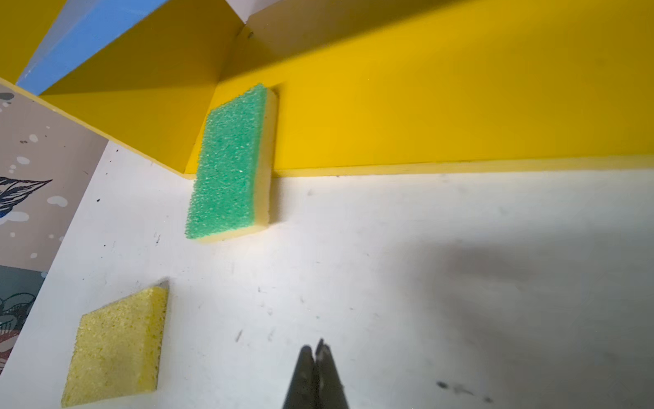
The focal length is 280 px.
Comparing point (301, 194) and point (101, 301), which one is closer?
point (301, 194)

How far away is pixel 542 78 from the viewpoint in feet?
0.464

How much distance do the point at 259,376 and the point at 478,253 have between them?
0.475ft

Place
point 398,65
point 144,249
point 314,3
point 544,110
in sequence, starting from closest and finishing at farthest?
point 544,110 < point 398,65 < point 314,3 < point 144,249

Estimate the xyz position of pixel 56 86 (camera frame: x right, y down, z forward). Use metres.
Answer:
(-0.201, -0.082, 0.196)

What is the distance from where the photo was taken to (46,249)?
1.512 ft

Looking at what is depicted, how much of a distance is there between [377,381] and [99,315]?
10.93 inches

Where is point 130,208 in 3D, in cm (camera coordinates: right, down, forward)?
(-25.1, 0.4, 34.6)

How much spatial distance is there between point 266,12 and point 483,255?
0.327 metres

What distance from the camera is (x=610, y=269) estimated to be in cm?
11.6

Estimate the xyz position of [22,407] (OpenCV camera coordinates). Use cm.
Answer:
(-35.3, 22.0, 31.1)

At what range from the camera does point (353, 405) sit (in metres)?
0.144

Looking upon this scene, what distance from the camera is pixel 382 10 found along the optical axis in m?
0.215

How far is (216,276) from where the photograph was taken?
0.226 meters

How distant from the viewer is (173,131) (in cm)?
27.2

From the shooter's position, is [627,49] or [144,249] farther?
[144,249]

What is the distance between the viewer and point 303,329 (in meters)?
0.172

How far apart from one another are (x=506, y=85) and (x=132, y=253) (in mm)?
365

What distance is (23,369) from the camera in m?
0.343

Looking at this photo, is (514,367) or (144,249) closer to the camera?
(514,367)

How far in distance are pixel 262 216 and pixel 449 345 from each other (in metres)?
0.132

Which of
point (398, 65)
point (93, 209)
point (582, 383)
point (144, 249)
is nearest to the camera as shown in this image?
point (582, 383)

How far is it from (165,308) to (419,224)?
226 millimetres
